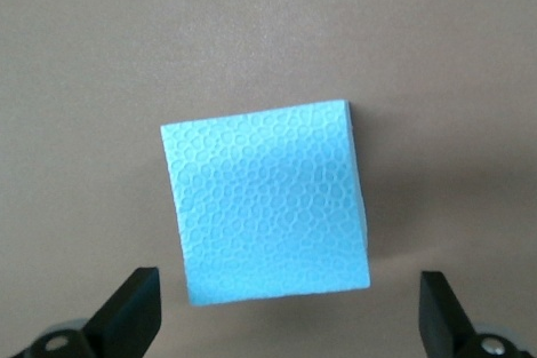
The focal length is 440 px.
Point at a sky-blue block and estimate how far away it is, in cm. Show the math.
Location: (265, 182)
Edges: (177, 218), (360, 192)
Apparent size = √((360 - 177)² + (218 - 192)²) = 185 px
Actual size ≈ 6.1 cm
Distance = focal length · actual size / apparent size = 440 · 6.1 / 185 = 14.5 cm
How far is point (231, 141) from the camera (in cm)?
14.2
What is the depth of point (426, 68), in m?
0.20
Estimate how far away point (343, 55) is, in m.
0.20
